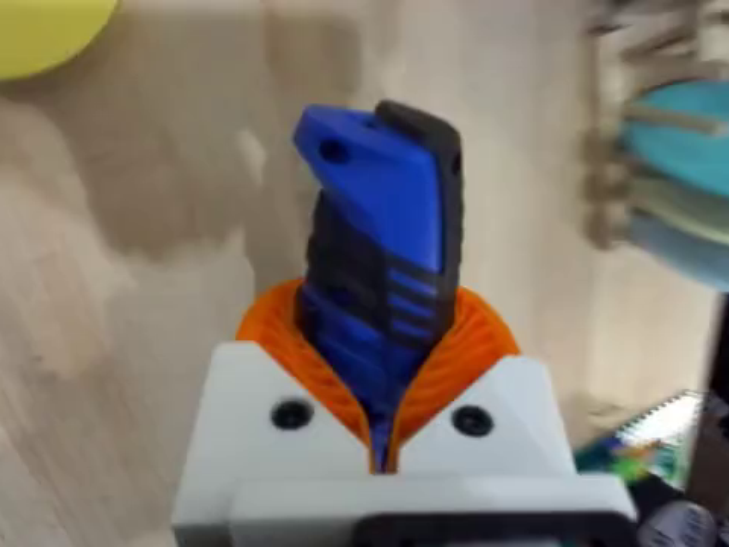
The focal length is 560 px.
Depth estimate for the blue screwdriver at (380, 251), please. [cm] Depth: 13.9 cm.
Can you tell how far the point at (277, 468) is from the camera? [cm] 10.5 cm or so.
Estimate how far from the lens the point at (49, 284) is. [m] Roughly 0.209 m.
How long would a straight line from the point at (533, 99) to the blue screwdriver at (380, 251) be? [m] They're about 0.184 m apart.
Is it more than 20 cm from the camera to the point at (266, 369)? no
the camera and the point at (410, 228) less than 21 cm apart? yes
